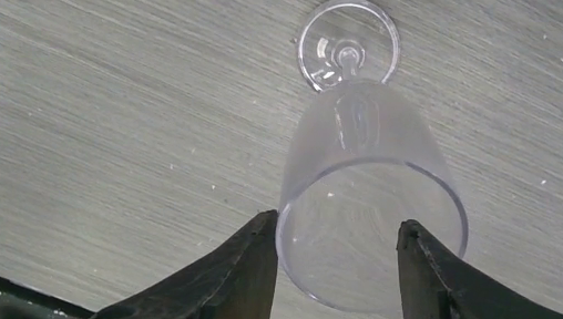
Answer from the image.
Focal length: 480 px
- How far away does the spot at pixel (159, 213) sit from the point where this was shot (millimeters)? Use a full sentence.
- Seen from the camera, the spot at pixel (159, 213) lies at a depth of 398 mm.
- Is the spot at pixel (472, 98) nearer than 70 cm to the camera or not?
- Yep
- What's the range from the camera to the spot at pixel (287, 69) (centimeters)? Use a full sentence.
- From the viewpoint of this photo, the spot at pixel (287, 69) is 33.1 cm away.
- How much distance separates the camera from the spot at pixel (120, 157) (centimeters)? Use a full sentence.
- The distance from the camera to the spot at pixel (120, 157) is 38.1 cm.
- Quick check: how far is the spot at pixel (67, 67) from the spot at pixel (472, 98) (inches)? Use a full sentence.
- A straight line from the spot at pixel (67, 67) to the spot at pixel (472, 98) would be 11.2 in long.
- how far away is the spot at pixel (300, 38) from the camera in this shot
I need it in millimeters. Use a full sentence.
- In camera coordinates, the spot at pixel (300, 38) has a depth of 319 mm.
